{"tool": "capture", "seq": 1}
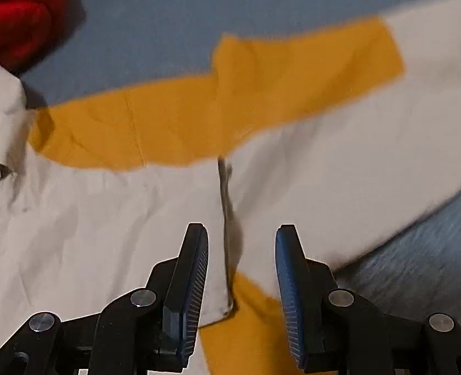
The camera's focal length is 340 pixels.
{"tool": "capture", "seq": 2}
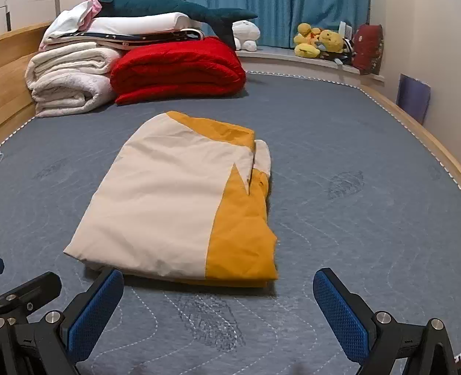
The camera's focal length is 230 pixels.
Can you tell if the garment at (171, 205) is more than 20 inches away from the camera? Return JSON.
{"value": false}
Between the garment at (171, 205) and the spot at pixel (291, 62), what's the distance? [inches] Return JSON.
{"value_in": 51.0}
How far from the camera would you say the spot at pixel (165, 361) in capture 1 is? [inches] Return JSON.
{"value_in": 3.0}
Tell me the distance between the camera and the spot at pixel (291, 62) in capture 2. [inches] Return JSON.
{"value_in": 47.8}
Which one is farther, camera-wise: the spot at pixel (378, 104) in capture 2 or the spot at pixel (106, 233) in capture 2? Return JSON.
{"value": "spot at pixel (378, 104) in capture 2"}
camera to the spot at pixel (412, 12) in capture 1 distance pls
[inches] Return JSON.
{"value_in": 11.2}
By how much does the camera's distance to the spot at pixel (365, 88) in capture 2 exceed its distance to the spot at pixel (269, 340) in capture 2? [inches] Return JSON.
{"value_in": 37.4}
